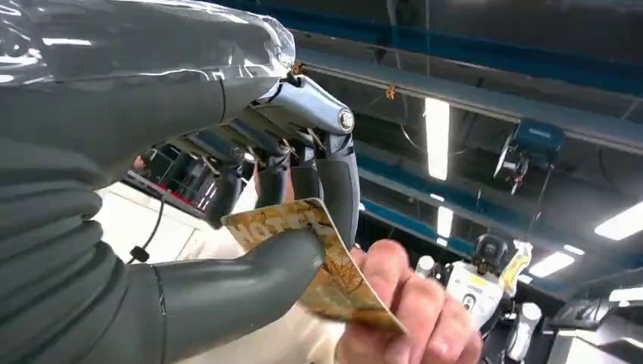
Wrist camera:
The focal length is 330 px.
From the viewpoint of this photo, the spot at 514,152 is 2.00 meters away.
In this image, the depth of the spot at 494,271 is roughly 1.84 meters.
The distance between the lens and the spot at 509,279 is 1.74 meters.
